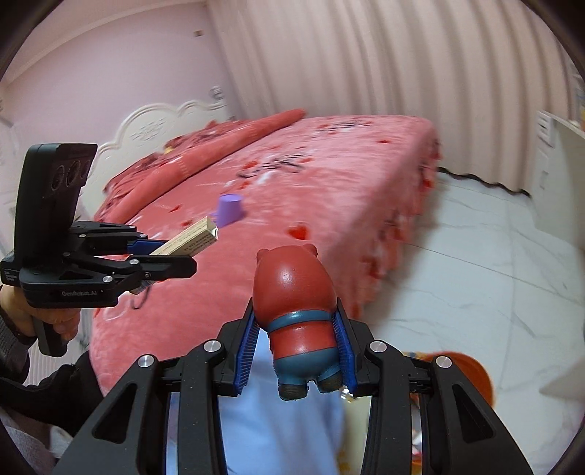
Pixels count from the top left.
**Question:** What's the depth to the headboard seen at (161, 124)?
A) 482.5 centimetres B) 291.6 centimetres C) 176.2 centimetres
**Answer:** C

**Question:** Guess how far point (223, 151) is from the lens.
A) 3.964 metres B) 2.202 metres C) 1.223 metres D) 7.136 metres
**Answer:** C

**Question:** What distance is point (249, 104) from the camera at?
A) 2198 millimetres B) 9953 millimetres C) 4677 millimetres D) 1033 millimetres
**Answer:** A

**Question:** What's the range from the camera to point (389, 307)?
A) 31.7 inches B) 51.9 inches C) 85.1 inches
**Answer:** A

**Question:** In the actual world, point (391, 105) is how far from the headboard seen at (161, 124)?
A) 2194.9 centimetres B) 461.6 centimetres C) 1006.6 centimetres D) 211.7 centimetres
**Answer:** D

